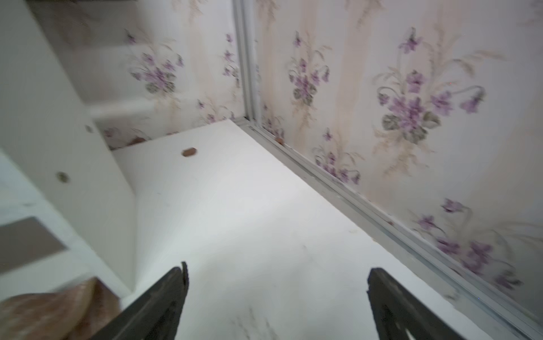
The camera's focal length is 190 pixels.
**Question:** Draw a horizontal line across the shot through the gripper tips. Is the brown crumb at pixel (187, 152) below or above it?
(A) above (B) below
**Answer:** A

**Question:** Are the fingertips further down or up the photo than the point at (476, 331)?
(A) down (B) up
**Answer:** B

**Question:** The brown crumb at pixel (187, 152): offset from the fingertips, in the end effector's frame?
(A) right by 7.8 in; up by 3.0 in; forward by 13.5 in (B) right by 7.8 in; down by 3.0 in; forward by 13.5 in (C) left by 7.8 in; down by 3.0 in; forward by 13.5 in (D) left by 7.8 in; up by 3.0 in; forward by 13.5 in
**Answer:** C

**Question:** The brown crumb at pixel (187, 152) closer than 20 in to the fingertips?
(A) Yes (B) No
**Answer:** A

